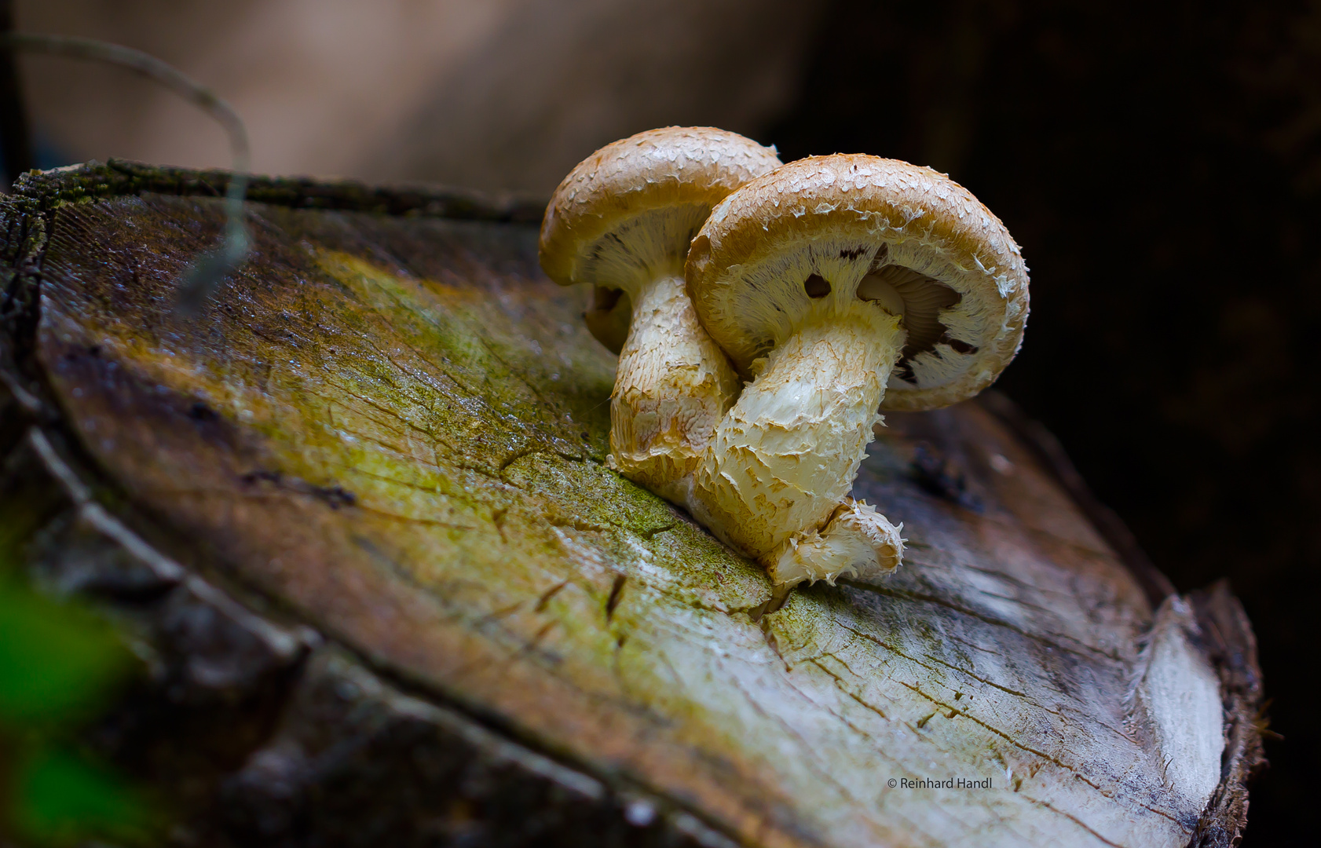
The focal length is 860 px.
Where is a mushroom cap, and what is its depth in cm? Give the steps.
Position in the image: (871, 253)
Endpoints: (699, 234), (1026, 303)
Apparent size = √((1026 − 699)² + (303 − 234)²) = 334 px
Physical size ≈ 7.1 cm
Distance = focal length × physical size ÷ apparent size = 860 × 7.1 ÷ 334 = 18.3 cm
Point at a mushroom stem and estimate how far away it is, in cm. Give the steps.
Position in the image: (801, 437)
Endpoints: (748, 553), (864, 303)
Apparent size = √((864 − 748)² + (553 − 303)²) = 276 px
Physical size ≈ 6.0 cm
Distance = focal length × physical size ÷ apparent size = 860 × 6.0 ÷ 276 = 18.7 cm
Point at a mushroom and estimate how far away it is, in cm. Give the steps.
Position in the image: (840, 345)
Endpoints: (761, 559), (904, 162)
Apparent size = √((904 − 761)² + (559 − 162)²) = 422 px
Physical size ≈ 9.1 cm
Distance = focal length × physical size ÷ apparent size = 860 × 9.1 ÷ 422 = 18.5 cm
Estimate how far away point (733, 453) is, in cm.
18.6
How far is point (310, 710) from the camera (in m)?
0.12
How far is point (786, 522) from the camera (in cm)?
18.5
